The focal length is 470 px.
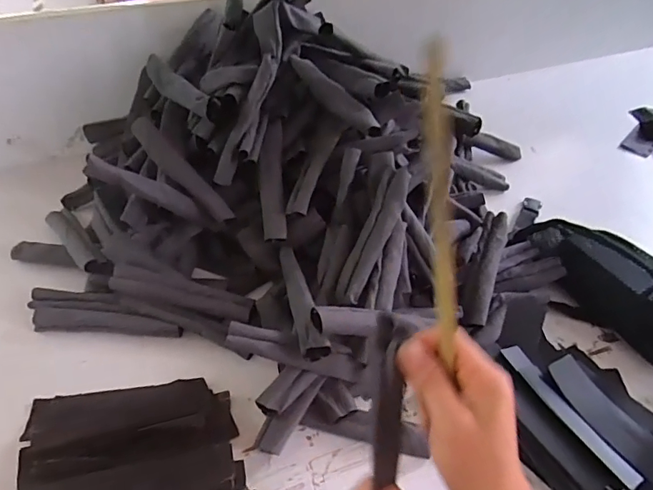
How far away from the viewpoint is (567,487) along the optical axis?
49.1cm

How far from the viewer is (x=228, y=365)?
60.1 centimetres

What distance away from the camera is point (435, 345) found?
333 mm

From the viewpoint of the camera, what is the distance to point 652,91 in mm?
1235

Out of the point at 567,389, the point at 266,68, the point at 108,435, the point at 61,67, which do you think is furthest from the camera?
the point at 61,67

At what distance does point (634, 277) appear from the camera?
0.631 meters

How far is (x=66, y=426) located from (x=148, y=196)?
0.279m

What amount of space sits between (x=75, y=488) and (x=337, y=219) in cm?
40.5

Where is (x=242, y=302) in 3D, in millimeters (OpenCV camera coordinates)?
(-109, 75, 616)

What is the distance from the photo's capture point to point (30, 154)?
2.730ft

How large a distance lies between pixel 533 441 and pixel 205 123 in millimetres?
554

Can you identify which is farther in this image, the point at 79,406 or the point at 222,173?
the point at 222,173

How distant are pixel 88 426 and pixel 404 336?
388mm

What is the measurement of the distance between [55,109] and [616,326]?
3.108ft

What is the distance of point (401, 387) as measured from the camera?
0.337 metres

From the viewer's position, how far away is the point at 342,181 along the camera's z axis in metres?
0.627

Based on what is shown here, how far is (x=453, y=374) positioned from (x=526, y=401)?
0.266 m

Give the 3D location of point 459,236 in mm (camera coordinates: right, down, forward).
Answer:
(203, -13, 721)

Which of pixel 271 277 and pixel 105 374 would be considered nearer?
pixel 105 374

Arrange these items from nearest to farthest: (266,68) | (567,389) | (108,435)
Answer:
(108,435)
(567,389)
(266,68)

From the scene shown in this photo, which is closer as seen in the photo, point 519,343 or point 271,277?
point 519,343

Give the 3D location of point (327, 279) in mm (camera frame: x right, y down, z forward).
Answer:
(1, 44, 598)

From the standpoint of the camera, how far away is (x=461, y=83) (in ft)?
3.491
